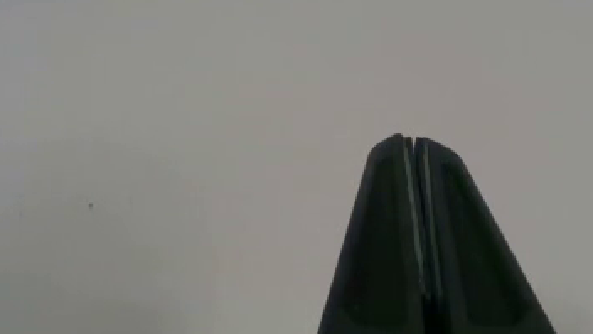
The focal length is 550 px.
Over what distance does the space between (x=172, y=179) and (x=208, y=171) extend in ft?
0.076

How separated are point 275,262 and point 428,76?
0.187m

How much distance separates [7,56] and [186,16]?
0.143 metres

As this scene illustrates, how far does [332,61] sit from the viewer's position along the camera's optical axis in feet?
1.423

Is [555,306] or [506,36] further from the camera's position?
[506,36]

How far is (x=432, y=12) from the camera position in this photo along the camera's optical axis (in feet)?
1.511

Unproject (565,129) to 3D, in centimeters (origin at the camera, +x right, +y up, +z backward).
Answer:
(18.9, 2.7, -36.5)

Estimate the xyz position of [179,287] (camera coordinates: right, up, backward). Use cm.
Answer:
(-6.6, -7.0, -32.9)

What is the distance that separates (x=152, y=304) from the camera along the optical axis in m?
0.325

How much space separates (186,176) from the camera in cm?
37.8

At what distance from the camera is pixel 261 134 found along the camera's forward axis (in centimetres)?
39.4

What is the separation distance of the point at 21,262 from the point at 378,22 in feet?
1.022

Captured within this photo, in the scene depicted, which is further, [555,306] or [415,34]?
[415,34]

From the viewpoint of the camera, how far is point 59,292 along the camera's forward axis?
1.104 feet

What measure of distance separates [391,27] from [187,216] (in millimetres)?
229

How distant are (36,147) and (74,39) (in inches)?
4.60

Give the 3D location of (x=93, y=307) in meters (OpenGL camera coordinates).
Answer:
(-0.113, -0.080, -0.328)

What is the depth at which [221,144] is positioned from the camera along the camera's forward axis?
1.288 ft

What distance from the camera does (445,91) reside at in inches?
15.79

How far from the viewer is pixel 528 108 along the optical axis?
0.381 meters

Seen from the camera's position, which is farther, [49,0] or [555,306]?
[49,0]
